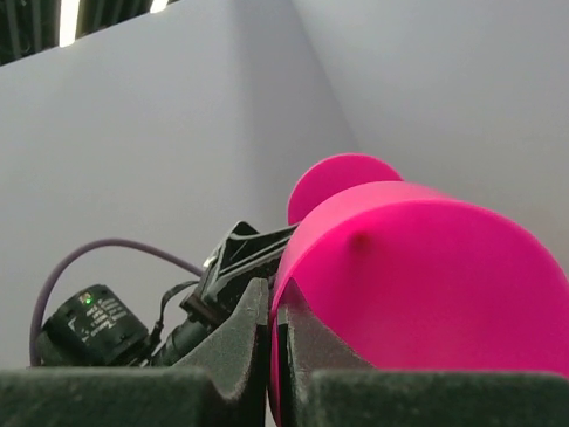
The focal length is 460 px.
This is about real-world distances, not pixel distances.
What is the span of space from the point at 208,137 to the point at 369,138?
0.357 meters

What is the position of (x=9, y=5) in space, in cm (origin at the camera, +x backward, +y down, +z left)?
(-284.2, -128.4, 169.5)

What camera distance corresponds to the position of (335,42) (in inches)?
38.88

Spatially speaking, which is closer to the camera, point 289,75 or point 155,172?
point 155,172

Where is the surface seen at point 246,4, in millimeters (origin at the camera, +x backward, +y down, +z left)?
(-1003, -449, 82)

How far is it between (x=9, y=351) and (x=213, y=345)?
2.834 ft

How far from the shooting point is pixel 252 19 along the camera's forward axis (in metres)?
1.006

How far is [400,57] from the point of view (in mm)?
860

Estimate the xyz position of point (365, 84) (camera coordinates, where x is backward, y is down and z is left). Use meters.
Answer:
(-0.969, -0.266, -0.168)

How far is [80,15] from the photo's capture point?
338.7 cm

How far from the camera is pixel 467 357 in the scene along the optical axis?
0.155 meters

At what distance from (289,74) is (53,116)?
492mm

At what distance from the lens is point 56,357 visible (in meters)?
0.303

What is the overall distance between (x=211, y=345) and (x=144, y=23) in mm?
968

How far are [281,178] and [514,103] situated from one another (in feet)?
1.528

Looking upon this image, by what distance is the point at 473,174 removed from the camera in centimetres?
84.8

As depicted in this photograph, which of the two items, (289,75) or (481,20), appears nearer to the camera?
(481,20)

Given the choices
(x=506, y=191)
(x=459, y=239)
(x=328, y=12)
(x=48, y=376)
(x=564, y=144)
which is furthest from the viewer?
(x=328, y=12)

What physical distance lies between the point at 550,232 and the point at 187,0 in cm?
82.0

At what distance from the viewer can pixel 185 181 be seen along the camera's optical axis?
0.923 meters

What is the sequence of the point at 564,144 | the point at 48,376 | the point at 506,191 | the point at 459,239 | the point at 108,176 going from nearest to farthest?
the point at 48,376, the point at 459,239, the point at 564,144, the point at 506,191, the point at 108,176

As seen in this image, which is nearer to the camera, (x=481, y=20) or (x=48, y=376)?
(x=48, y=376)

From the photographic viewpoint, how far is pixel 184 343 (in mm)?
286
